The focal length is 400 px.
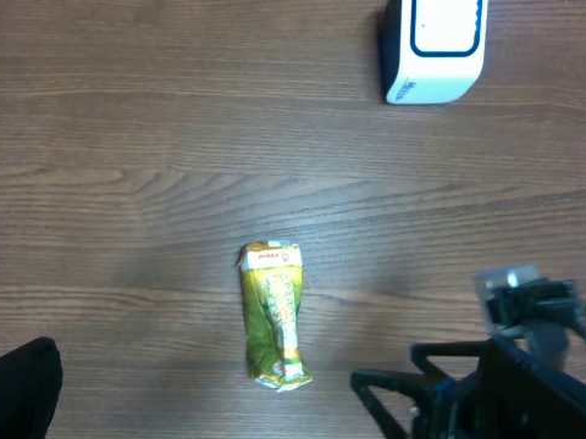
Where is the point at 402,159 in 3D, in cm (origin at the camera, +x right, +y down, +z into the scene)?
(12.1, -6.7, 45.3)

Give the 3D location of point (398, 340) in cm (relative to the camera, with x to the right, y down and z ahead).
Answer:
(10.9, 12.7, 42.2)

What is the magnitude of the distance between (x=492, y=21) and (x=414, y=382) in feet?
1.489

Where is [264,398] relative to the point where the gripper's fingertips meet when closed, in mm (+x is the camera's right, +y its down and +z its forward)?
(-21, 145, 298)

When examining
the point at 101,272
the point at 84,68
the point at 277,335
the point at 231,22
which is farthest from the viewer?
the point at 231,22

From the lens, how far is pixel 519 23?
1.651 feet

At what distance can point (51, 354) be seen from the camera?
8.7 cm

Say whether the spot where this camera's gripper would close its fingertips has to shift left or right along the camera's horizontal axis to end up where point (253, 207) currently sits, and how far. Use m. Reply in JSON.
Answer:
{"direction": "left", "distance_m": 0.034}

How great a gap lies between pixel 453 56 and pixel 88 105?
381mm

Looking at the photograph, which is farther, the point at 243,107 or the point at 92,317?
the point at 243,107

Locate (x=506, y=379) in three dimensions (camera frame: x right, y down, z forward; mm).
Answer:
(42, 32, 81)

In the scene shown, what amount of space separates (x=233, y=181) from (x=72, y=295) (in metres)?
0.200

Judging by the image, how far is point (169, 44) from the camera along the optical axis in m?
0.432

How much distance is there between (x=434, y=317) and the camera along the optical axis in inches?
17.00

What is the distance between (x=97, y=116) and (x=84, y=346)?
23.9 centimetres

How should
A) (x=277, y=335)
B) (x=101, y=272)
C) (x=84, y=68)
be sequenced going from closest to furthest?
(x=277, y=335) < (x=101, y=272) < (x=84, y=68)

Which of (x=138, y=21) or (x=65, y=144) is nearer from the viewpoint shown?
(x=65, y=144)

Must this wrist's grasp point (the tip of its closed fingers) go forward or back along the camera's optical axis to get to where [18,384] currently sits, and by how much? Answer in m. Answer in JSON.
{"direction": "back", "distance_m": 0.020}

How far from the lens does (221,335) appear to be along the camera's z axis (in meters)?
0.395

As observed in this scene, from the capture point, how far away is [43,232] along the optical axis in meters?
0.383

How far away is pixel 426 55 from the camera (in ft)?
1.323

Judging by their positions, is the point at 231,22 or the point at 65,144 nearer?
the point at 65,144

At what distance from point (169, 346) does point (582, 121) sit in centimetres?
53.9

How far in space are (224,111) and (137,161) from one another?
108 millimetres

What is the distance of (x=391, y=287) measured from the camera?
1.410ft

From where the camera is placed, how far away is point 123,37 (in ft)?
1.395

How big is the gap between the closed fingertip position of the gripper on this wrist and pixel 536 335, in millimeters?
194
